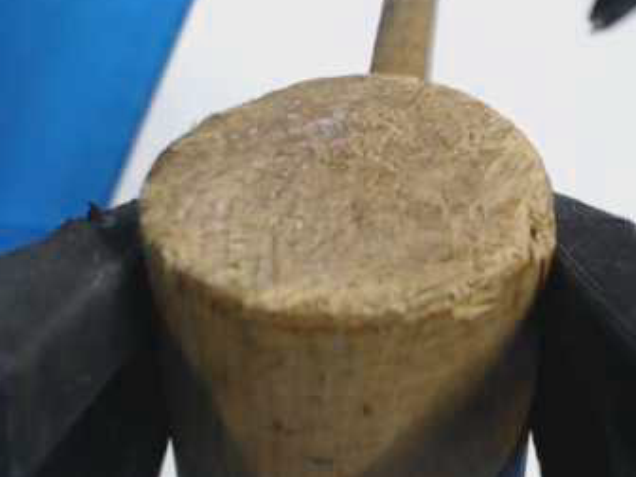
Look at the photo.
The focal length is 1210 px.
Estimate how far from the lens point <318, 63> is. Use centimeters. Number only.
51.2
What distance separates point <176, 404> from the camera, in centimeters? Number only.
12.5
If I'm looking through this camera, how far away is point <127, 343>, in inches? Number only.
4.8
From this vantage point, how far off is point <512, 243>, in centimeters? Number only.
11.3
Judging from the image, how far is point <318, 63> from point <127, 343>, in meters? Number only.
0.399
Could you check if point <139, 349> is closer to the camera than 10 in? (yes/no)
yes
